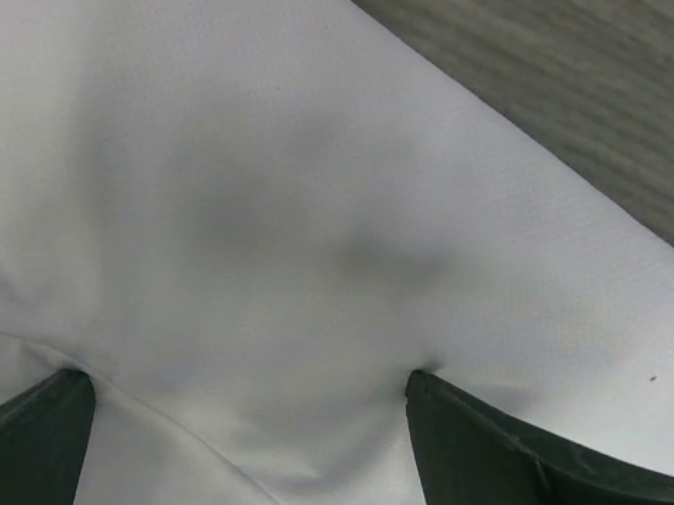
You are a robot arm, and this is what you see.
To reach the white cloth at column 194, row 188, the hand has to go left.
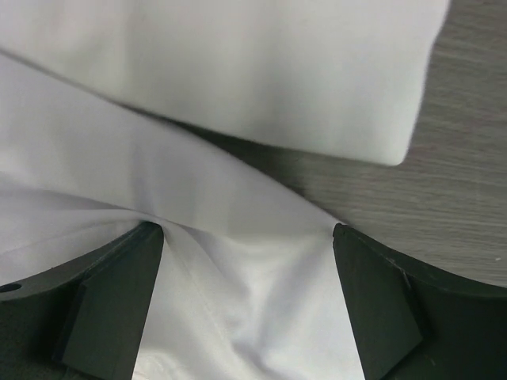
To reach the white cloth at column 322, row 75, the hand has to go right.
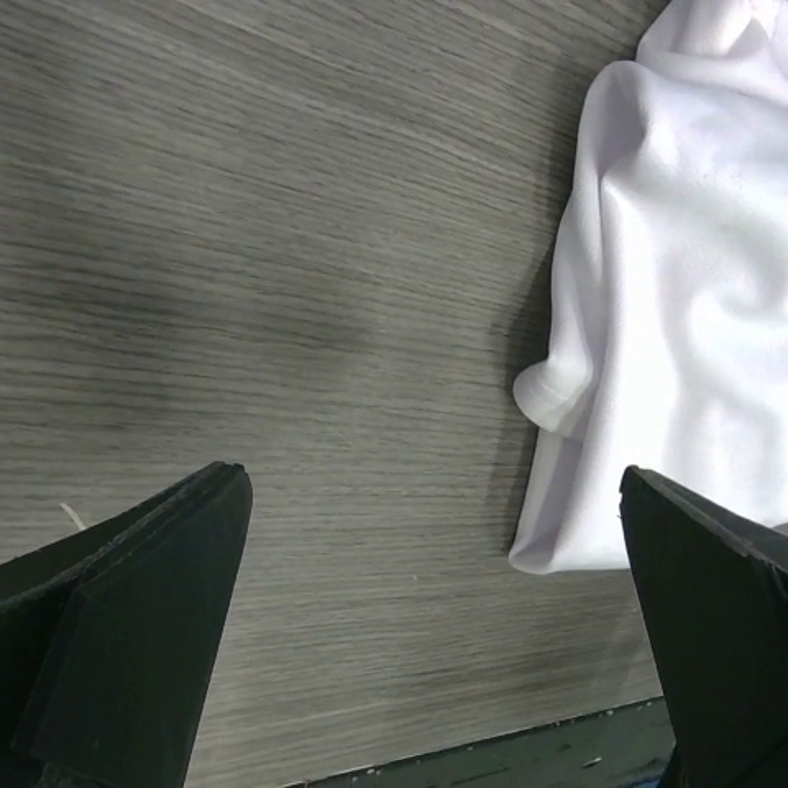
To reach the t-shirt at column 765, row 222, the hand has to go right.
